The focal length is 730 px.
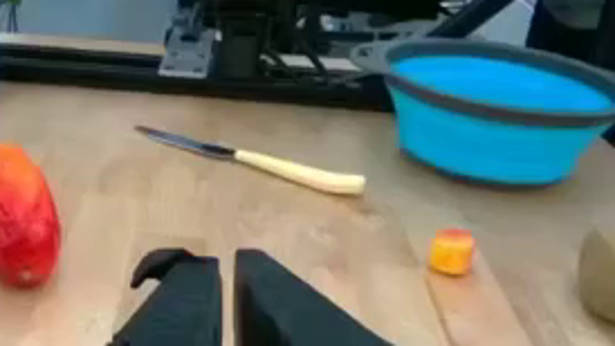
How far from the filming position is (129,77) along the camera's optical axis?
28.89 inches

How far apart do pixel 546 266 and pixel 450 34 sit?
0.988 ft

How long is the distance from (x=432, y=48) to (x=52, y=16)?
2928mm

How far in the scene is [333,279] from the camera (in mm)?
473

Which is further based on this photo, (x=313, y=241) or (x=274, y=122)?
(x=274, y=122)

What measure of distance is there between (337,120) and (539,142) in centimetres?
20.2

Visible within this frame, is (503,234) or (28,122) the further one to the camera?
(28,122)

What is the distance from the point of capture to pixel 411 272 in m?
0.496

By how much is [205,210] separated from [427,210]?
0.556ft

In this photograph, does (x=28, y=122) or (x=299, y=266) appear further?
(x=28, y=122)

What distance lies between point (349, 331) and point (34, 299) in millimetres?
368

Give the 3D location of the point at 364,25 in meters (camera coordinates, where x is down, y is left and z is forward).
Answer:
(-0.228, -0.083, 1.160)

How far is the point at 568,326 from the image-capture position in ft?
1.532

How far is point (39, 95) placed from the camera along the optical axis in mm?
692

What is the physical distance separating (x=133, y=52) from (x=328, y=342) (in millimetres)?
767

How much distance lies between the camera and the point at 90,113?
0.667 meters

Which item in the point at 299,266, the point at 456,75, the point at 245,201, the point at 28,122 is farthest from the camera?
the point at 456,75

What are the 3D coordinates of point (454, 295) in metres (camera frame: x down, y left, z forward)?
(0.075, -0.087, 0.478)

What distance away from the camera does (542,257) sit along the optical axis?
540mm

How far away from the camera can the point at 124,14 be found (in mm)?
3383

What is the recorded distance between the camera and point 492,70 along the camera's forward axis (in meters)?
0.707

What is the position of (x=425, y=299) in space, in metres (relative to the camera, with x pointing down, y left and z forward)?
(0.077, -0.068, 0.471)

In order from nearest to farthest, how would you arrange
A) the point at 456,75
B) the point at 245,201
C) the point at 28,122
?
the point at 245,201 < the point at 28,122 < the point at 456,75
